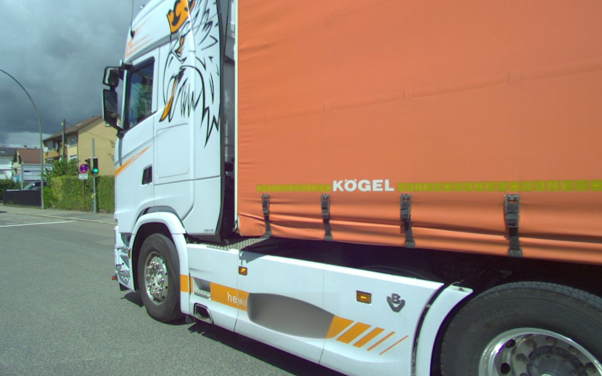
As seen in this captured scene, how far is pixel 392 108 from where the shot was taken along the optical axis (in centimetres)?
252

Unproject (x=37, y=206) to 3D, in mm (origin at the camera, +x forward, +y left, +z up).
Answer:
(29719, 20030, -1376)

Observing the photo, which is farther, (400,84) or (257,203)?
(257,203)

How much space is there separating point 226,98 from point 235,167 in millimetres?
591

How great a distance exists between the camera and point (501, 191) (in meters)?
2.26

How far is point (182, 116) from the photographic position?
160 inches

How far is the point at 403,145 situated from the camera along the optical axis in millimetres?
2486

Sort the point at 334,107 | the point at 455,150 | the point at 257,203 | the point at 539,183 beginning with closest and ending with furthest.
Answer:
the point at 539,183 → the point at 455,150 → the point at 257,203 → the point at 334,107

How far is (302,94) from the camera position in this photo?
4.55 m

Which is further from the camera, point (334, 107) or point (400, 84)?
point (334, 107)

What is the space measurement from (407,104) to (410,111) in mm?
59

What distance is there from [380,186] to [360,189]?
32cm

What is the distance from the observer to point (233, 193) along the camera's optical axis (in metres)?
3.57

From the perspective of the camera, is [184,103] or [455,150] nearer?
[455,150]

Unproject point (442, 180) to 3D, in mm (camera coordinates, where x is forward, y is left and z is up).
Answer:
(2346, -766, 38)

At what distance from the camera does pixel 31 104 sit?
28003 millimetres

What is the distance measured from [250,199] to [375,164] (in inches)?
41.4

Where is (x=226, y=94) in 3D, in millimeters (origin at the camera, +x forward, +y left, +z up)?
(3597, 653, 804)

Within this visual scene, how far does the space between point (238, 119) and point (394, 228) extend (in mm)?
1679

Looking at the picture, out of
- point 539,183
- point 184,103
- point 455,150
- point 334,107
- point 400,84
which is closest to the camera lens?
point 539,183

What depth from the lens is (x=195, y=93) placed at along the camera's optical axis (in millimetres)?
3904

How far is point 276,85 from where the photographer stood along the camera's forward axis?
9.98 ft

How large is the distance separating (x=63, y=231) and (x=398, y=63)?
15.9m
